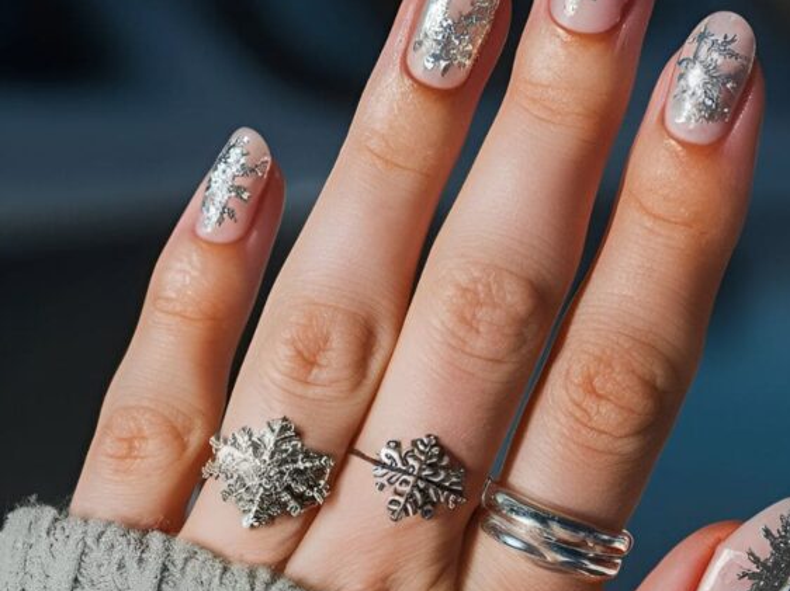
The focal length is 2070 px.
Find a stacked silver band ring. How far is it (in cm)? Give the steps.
Pixel: (550, 535)
Opposite edges: (481, 507), (622, 565)
Apparent size = sqrt((622 - 481)^2 + (565 - 507)^2) = 152 px
Actual size ≈ 2.0 cm
Distance from the camera = focal length * actual size / apparent size = 2070 * 2.0 / 152 = 27.2 cm
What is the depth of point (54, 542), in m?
0.261
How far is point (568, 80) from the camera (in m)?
0.274
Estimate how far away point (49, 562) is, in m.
0.260
